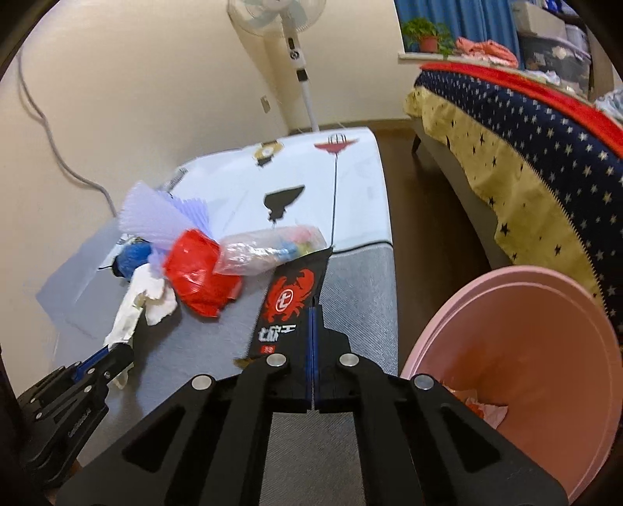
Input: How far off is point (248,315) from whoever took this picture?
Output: Estimated at 18.8 centimetres.
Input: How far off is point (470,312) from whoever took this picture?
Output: Estimated at 16.2 centimetres.
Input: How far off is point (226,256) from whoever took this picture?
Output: Estimated at 19.6 centimetres.
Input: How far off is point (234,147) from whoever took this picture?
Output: Estimated at 81.4 centimetres.
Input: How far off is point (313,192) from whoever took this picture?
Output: Estimated at 28.9 centimetres.
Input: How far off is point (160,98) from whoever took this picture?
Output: Estimated at 42.7 centimetres.
